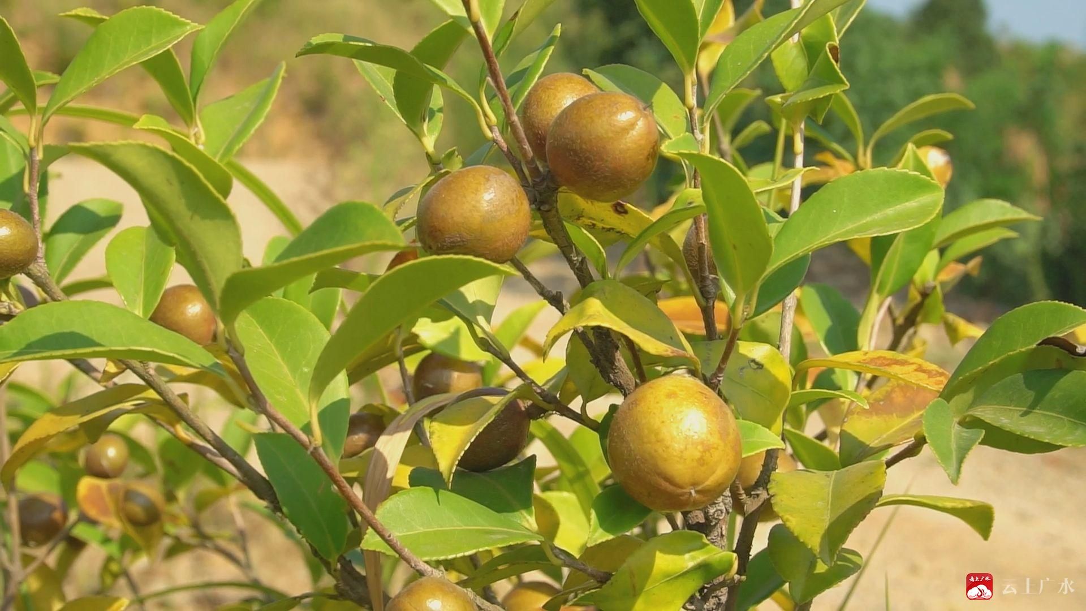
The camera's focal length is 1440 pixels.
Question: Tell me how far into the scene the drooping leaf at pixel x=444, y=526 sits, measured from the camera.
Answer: Somewhere near 16.6 inches.

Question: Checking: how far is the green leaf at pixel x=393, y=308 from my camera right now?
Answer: Approximately 14.8 inches.

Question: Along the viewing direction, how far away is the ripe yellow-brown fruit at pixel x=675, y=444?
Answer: Approximately 15.3 inches.

